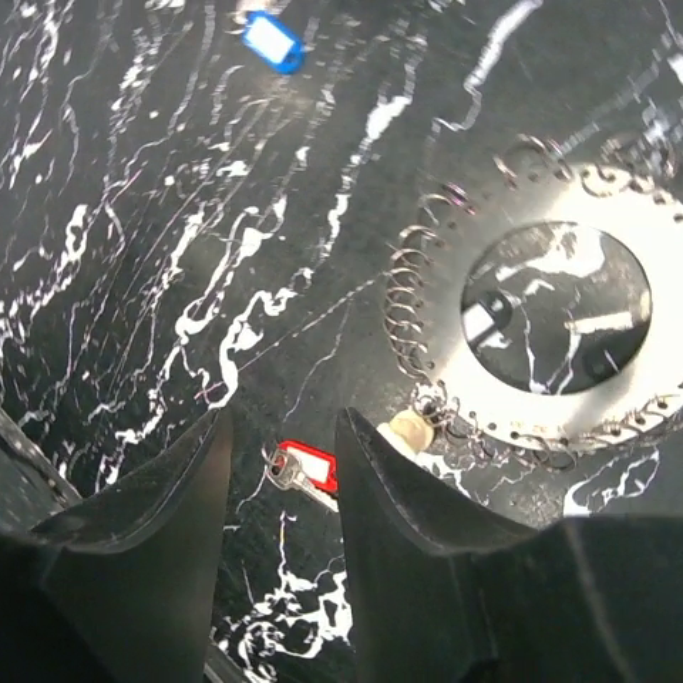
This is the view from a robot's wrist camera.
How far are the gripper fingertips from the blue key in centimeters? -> 28.2cm.
